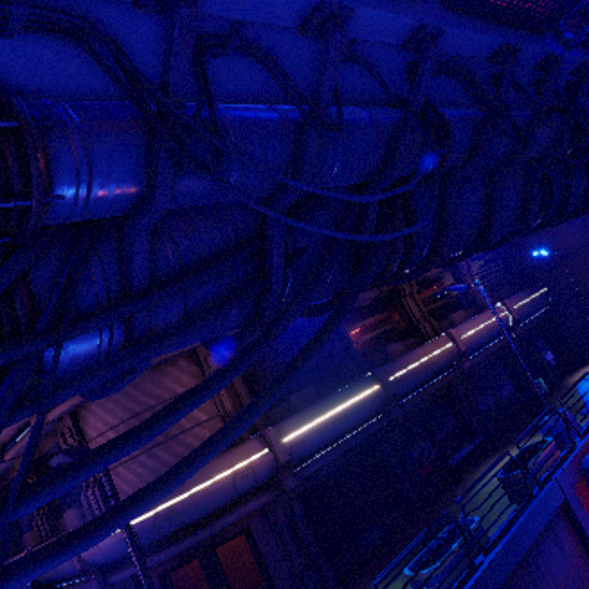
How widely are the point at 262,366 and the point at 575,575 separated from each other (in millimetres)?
10236

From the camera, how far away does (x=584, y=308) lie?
2876cm

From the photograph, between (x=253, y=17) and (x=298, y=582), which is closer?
(x=253, y=17)

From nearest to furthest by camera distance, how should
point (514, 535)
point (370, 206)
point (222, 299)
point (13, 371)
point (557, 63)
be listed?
point (13, 371)
point (222, 299)
point (370, 206)
point (557, 63)
point (514, 535)

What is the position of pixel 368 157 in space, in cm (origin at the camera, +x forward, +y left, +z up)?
(604, -81, 149)

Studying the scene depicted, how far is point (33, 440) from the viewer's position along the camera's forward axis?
3.62 metres

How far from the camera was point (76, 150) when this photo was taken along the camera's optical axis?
3.88 meters

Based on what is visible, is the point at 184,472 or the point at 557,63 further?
the point at 557,63

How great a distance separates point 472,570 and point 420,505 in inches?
301

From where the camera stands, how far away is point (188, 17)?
143 inches

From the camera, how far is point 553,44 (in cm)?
790

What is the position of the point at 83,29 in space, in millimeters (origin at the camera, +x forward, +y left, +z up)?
(3702, 1349, 1726)

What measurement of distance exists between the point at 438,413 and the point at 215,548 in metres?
10.2

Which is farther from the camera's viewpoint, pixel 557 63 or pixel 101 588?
pixel 101 588

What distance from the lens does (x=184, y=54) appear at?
12.3 ft

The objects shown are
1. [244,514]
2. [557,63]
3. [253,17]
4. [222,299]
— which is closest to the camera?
[253,17]

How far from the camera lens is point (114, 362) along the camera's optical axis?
4596mm

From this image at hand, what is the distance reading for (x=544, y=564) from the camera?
13573mm

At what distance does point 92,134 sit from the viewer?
13.0ft

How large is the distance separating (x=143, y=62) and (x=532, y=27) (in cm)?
569

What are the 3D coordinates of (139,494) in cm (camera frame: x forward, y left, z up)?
(414, 102, -132)

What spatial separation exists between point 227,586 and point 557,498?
29.8ft

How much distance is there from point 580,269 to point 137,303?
93.8 feet
